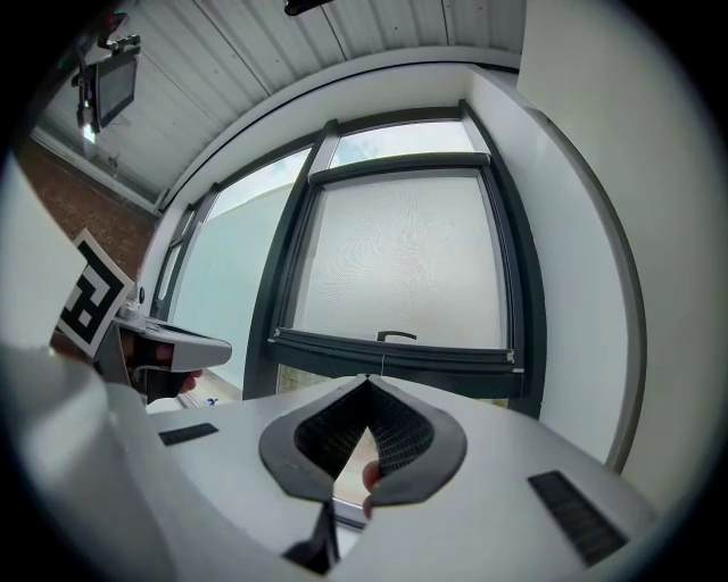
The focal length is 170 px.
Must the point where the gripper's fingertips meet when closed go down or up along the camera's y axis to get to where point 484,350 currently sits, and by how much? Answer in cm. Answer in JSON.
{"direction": "down", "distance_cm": 10.7}

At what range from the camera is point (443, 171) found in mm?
611

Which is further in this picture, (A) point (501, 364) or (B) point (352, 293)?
(B) point (352, 293)

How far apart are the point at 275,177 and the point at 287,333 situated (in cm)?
119.1

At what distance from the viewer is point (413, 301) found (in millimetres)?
561

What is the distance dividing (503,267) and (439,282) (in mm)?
216

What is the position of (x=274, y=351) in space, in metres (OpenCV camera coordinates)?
(-0.346, 0.226, 0.584)

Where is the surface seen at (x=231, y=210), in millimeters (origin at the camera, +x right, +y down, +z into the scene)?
(-1086, -655, 1094)

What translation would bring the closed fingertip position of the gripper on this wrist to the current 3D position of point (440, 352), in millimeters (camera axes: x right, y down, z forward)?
(211, 115, 329)

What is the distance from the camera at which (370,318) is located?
0.583 metres

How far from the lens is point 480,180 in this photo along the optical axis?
0.573 metres

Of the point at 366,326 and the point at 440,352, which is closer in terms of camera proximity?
the point at 440,352

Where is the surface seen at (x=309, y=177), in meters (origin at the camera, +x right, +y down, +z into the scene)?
(-0.284, -0.576, 0.748)

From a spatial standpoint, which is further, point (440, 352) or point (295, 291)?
point (295, 291)

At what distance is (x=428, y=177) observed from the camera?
666 mm

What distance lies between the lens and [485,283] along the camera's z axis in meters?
0.508

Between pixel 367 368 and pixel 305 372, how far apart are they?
0.893ft

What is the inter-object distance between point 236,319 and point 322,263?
57.2 centimetres

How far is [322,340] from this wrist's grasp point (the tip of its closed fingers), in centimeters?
47.4

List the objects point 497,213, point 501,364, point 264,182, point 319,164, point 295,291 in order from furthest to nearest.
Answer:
1. point 264,182
2. point 319,164
3. point 295,291
4. point 497,213
5. point 501,364

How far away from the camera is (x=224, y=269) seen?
2.985 ft

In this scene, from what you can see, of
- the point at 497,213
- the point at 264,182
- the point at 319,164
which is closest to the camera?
the point at 497,213

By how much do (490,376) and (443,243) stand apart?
18.16 inches

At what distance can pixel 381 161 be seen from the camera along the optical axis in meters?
0.651

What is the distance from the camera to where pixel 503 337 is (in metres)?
0.439

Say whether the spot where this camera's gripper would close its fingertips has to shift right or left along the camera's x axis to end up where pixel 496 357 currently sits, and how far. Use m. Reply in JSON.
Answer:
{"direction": "right", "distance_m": 0.357}

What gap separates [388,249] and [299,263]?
37.6 cm
